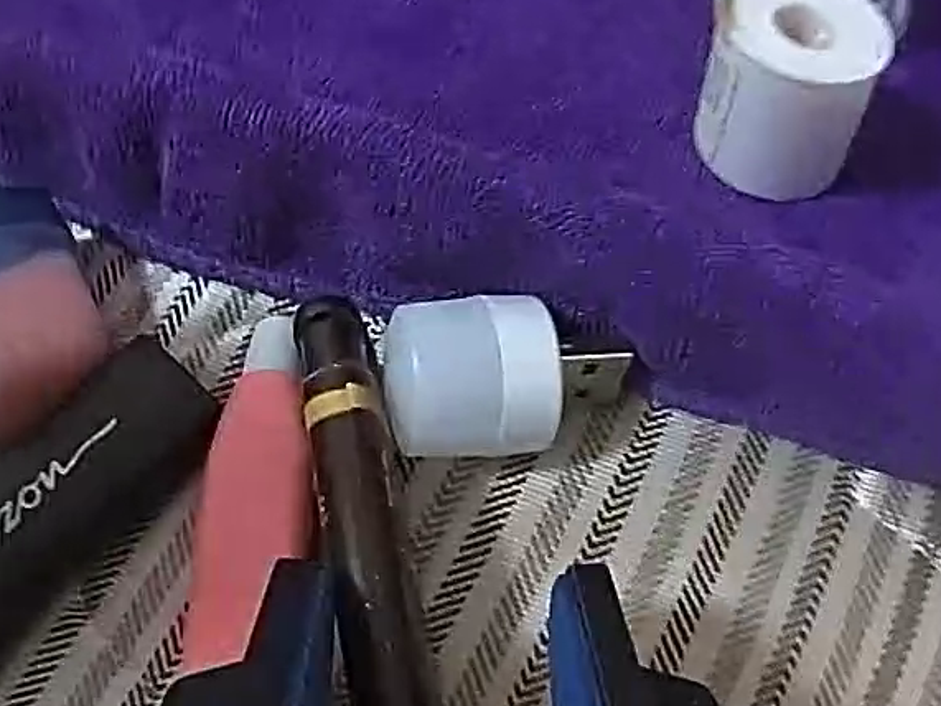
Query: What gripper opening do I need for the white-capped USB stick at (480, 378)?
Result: Around 2.3 cm
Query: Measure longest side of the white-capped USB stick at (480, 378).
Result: Around 3.7 cm
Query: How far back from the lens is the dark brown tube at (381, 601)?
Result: Around 12.1 cm
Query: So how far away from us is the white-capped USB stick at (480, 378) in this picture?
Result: Around 13.9 cm
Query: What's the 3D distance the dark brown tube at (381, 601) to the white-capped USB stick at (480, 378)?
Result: Around 3.4 cm
